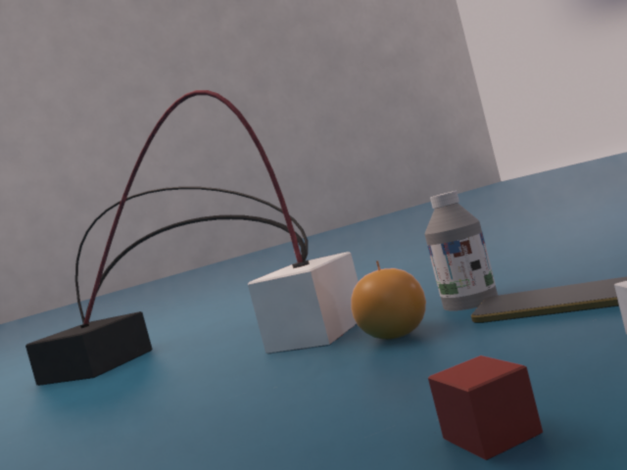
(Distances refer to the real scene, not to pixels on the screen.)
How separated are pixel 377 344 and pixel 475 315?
100mm

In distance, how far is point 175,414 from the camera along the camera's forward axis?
0.498 metres

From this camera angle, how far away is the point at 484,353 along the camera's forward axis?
1.457ft

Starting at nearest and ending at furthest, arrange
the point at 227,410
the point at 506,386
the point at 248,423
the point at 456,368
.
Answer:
the point at 506,386, the point at 456,368, the point at 248,423, the point at 227,410

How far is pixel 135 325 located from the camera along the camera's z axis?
33.66 inches

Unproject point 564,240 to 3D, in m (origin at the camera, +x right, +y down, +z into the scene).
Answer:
(0.407, 0.009, 0.904)

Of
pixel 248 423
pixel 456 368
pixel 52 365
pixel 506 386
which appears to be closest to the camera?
pixel 506 386

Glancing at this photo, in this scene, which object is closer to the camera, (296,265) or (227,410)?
(227,410)

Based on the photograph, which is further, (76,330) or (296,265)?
(76,330)

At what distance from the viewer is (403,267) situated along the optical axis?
108.0 cm

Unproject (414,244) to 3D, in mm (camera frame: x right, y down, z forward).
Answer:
(270, 25, 1486)

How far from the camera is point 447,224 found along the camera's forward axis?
1.994 feet

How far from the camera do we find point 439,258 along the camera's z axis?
61.6cm

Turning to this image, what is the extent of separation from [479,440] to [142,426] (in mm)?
320

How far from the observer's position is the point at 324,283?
0.623 metres

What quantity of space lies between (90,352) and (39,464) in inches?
12.96

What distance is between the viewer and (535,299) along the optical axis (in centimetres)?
54.2

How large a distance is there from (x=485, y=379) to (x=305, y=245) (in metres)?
0.415

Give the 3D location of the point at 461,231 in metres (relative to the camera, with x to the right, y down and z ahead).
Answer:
(0.160, -0.004, 0.602)

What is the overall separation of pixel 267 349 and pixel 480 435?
0.386 metres

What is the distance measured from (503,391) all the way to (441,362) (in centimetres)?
16.8

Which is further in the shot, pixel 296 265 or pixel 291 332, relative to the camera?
pixel 296 265

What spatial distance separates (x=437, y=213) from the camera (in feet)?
2.042
